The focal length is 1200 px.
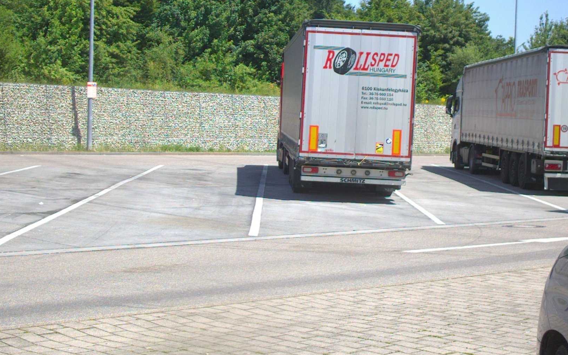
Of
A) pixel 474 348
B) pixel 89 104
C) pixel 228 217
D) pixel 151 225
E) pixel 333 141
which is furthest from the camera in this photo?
pixel 89 104

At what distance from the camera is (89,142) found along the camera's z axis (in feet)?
158

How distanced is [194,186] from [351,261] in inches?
586

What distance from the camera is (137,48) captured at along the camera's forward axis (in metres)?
52.5

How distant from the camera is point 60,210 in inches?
862

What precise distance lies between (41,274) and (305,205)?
12.7 m

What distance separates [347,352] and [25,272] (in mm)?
6351

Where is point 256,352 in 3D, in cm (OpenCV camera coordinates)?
(-18, 114, 784)

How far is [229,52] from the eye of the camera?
57150mm

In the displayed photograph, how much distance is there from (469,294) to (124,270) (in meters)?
4.43

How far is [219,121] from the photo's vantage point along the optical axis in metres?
53.5

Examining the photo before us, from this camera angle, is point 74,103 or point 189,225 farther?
point 74,103

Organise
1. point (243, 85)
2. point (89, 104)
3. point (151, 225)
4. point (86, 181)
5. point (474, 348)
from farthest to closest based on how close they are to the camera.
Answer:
point (243, 85) > point (89, 104) > point (86, 181) > point (151, 225) > point (474, 348)

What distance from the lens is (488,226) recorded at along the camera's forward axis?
22405mm

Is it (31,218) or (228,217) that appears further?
(228,217)

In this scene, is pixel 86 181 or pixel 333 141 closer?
pixel 333 141

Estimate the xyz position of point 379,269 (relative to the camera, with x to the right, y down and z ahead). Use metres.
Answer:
(1.11, 1.06, 14.00)

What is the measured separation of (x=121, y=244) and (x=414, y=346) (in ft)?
31.1

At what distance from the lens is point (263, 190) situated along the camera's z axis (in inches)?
1156

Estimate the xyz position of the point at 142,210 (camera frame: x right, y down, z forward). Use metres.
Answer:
(-2.65, 0.61, 22.52)

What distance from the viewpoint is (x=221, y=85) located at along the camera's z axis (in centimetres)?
5645

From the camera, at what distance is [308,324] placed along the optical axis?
9124 mm

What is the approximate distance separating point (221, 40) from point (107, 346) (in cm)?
5021
